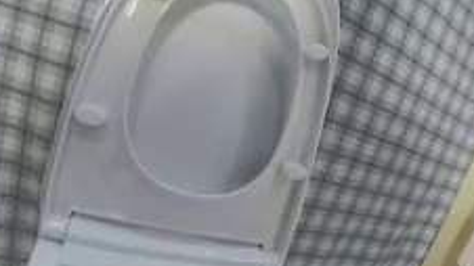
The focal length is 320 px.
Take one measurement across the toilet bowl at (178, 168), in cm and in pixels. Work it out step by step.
Physical size: about 37.1 cm
Edges: (54, 138), (303, 199)
Size in the image = sqrt((303 - 54)^2 + (199 - 138)^2) = 256 px
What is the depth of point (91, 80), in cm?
35.3
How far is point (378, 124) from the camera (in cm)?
87.3
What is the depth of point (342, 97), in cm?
79.6
